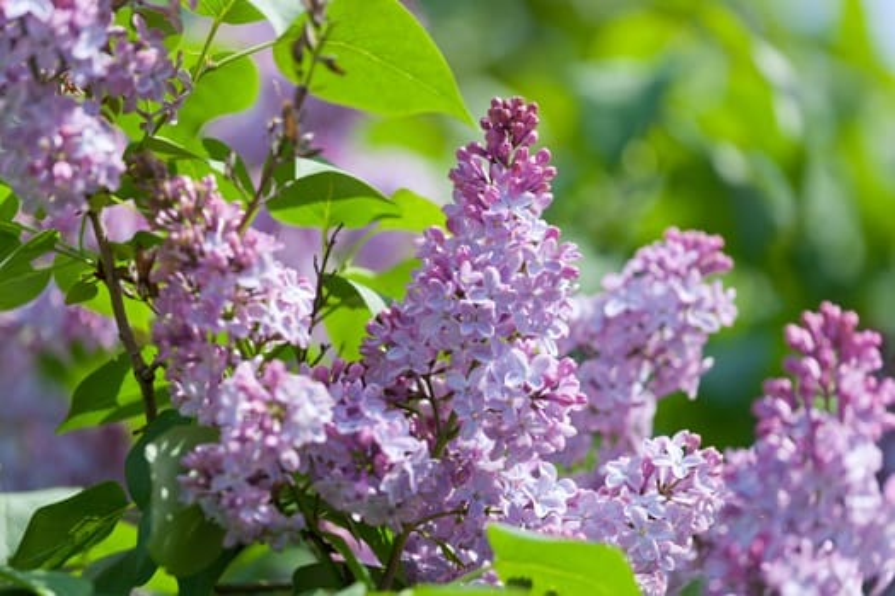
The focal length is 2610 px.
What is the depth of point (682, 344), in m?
0.983
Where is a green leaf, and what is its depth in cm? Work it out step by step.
Pixel: (174, 516)
Endpoints: (171, 428), (184, 576)
Apparent size = √((184 − 171)² + (576 − 428)²) = 149 px
Physical size ≈ 4.7 cm
Depth = focal length × physical size ÷ apparent size = 2610 × 4.7 ÷ 149 = 82.3 cm
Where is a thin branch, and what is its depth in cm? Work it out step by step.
Pixel: (121, 319)
Endpoints: (91, 210), (154, 418)
Apparent size = √((154 − 91)² + (418 − 210)²) = 217 px
Physical size ≈ 7.3 cm
Depth = focal length × physical size ÷ apparent size = 2610 × 7.3 ÷ 217 = 87.8 cm
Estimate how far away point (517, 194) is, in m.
0.848
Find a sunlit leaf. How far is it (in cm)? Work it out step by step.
Pixel: (70, 527)
Endpoints: (11, 564), (123, 491)
Apparent size = √((123 − 11)² + (564 − 491)²) = 134 px
Physical size ≈ 4.6 cm
Depth = focal length × physical size ÷ apparent size = 2610 × 4.6 ÷ 134 = 89.6 cm
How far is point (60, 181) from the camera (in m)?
0.790
